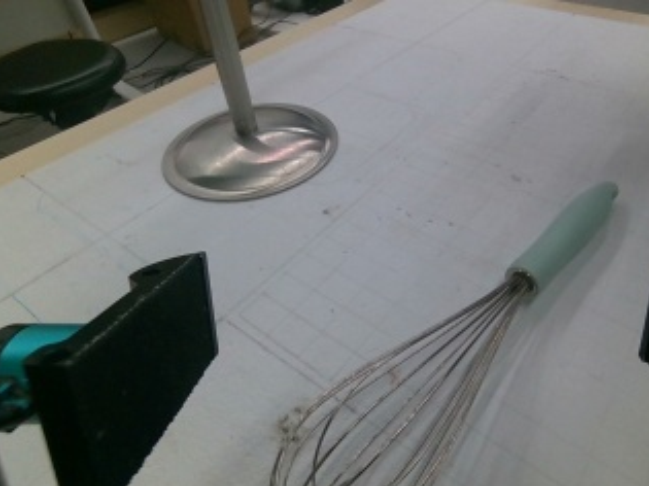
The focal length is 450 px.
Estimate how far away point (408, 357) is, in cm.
23.7
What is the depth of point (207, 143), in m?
0.382
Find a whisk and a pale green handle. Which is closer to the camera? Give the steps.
Whisk: pixel (371, 437), depth: about 20.8 cm
Pale green handle: pixel (577, 221), depth: about 27.9 cm
Comparison: 20.8 < 27.9
Closer: whisk
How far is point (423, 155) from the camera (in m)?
0.369
